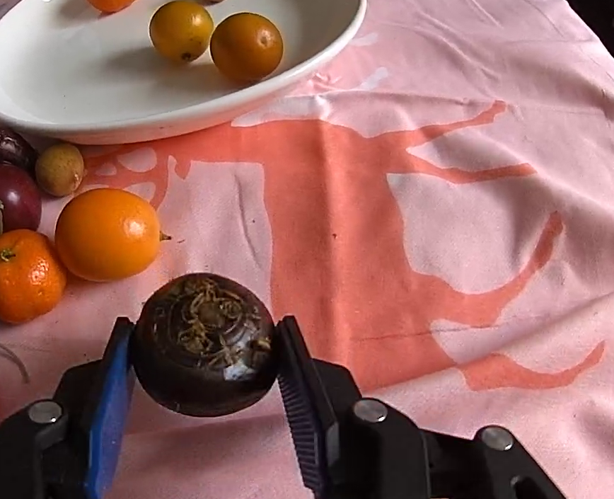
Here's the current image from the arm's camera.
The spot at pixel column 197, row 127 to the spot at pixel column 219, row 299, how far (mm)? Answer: The distance is about 97 millimeters.
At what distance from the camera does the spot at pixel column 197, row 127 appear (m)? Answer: Around 0.179 meters.
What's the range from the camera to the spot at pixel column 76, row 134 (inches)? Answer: About 6.3 inches.
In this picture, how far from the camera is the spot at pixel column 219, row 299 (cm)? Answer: About 11.3 centimeters from the camera.
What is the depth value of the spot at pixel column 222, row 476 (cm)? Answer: 11.7 centimeters or so.
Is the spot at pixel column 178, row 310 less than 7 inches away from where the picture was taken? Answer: Yep.
